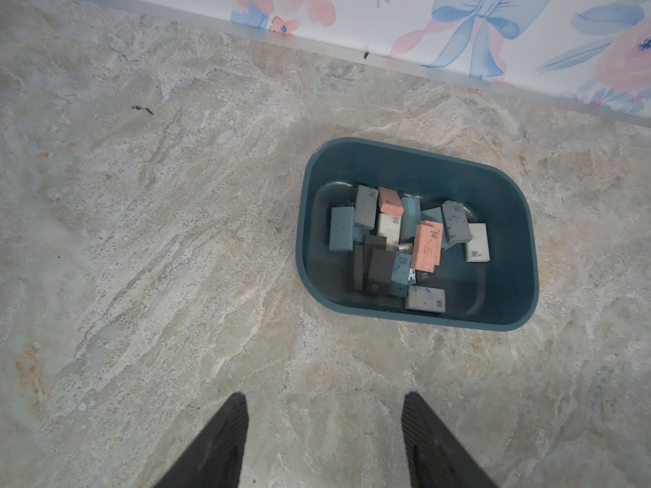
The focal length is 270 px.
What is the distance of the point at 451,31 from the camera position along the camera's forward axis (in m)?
0.388

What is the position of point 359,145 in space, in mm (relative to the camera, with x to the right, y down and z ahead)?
(34, -93, 278)

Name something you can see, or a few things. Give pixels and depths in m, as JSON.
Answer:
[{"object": "storage box", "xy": [504, 203], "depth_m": 0.312}]

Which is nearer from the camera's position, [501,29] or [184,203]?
[184,203]

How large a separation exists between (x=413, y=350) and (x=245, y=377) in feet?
0.583

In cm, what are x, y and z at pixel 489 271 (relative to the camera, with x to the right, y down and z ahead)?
(19.6, 3.2, 32.6)

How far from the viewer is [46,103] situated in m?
0.297

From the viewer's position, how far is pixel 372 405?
277 mm

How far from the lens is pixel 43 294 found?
0.252m

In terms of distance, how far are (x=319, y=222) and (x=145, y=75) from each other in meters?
0.262

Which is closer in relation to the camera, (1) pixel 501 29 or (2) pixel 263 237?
(2) pixel 263 237

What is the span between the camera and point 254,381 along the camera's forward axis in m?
0.264

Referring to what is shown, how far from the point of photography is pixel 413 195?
0.343 meters

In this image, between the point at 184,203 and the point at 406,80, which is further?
the point at 406,80

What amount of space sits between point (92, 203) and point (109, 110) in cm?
10.4

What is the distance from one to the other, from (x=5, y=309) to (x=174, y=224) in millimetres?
154

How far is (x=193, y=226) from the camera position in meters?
0.291

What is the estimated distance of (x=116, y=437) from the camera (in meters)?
0.234
